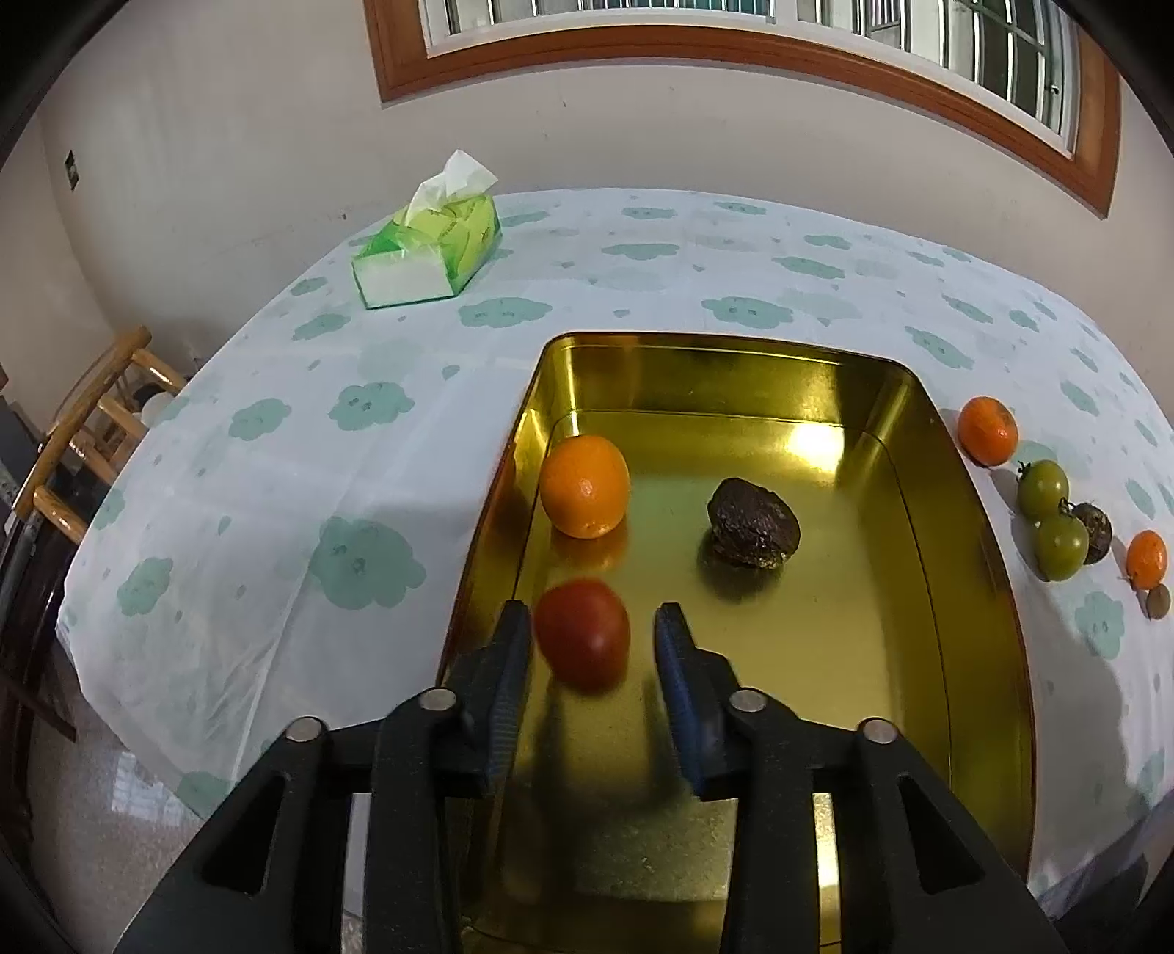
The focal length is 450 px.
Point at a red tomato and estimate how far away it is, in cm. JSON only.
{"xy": [581, 635], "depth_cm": 13.0}
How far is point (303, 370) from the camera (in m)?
0.290
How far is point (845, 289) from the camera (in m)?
0.311
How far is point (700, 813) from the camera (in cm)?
11.4
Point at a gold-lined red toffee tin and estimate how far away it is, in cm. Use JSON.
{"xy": [976, 558], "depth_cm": 11.8}
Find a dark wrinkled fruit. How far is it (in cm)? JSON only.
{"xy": [753, 523], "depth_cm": 15.0}
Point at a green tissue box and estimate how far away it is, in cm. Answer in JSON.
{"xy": [430, 245], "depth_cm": 29.6}
